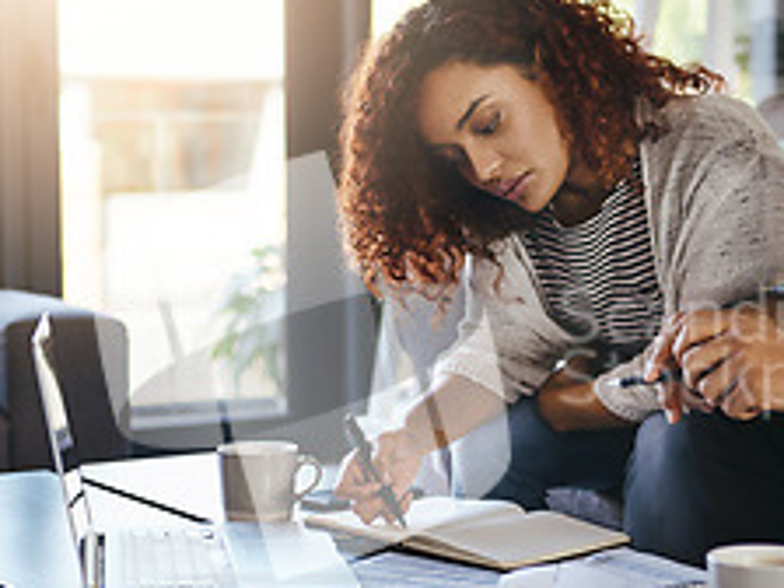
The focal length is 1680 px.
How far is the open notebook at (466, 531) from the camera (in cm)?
155.7
